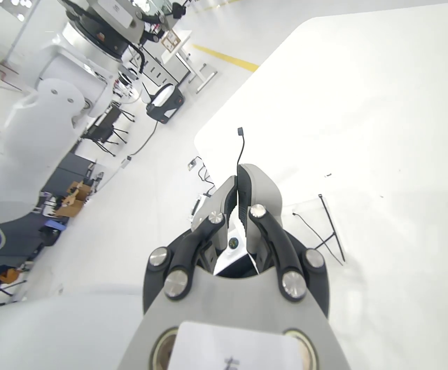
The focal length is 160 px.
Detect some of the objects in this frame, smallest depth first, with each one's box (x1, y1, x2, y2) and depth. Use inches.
1. white power strip: [188, 194, 207, 223], 53.4 in
2. cardboard box: [161, 30, 181, 53], 85.7 in
3. white side table: [161, 30, 217, 94], 87.4 in
4. black chair: [146, 83, 184, 124], 101.2 in
5. gray drawer cabinet: [132, 41, 189, 87], 121.2 in
6. cardboard box: [55, 182, 91, 217], 136.9 in
7. black chair: [81, 104, 128, 157], 151.0 in

